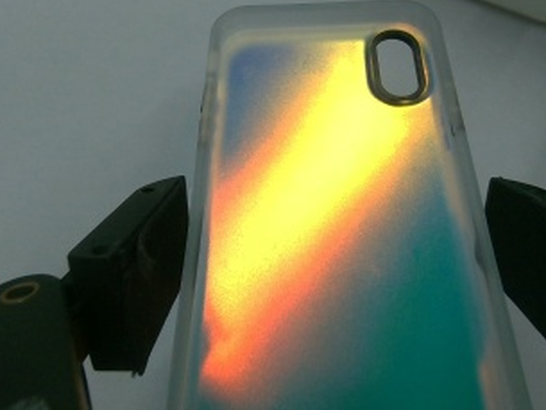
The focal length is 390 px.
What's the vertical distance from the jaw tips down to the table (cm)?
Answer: 3
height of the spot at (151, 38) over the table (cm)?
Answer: 0
